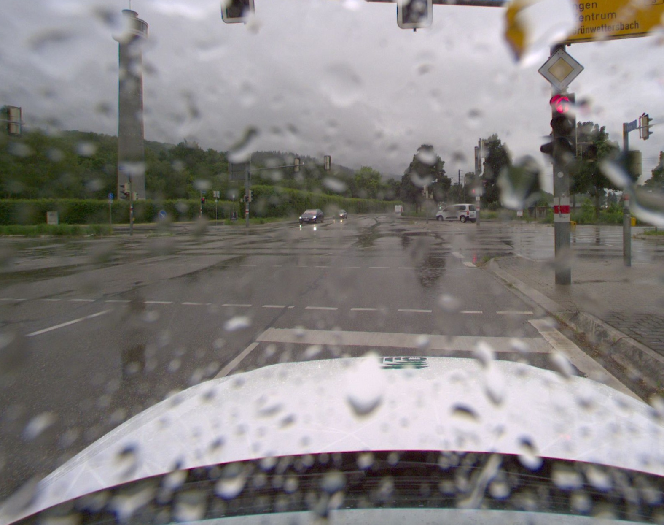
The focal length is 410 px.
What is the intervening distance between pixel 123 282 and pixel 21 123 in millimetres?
15257

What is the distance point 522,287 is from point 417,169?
4630cm

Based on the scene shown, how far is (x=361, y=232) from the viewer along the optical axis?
23.2 meters

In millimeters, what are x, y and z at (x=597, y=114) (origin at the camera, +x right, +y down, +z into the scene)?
(4867, -2625, 6599)

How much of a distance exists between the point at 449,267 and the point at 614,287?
356 cm

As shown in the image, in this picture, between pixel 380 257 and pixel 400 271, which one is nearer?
pixel 400 271

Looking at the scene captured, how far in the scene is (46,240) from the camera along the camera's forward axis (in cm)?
2892

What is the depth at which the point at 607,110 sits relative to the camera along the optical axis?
6539 millimetres

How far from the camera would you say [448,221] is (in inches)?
1419

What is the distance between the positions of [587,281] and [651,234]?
1263 centimetres

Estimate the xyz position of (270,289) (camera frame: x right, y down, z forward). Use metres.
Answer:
(-1.05, 0.45, 7.93)

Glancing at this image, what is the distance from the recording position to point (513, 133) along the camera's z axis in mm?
7295

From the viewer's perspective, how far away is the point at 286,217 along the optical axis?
48.5 metres

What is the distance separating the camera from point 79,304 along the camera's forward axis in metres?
7.35

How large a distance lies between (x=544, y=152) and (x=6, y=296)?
10352 mm

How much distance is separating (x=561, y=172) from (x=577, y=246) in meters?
27.3

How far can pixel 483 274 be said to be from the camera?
8.46 metres

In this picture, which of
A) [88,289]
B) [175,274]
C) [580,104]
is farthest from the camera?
[175,274]

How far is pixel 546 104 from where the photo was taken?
6908 millimetres

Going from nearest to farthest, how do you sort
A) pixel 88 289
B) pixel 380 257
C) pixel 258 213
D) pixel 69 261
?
1. pixel 88 289
2. pixel 380 257
3. pixel 69 261
4. pixel 258 213

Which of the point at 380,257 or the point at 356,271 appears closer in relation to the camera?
the point at 356,271

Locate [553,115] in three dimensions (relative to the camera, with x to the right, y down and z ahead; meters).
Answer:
(4.07, -2.63, 6.72)
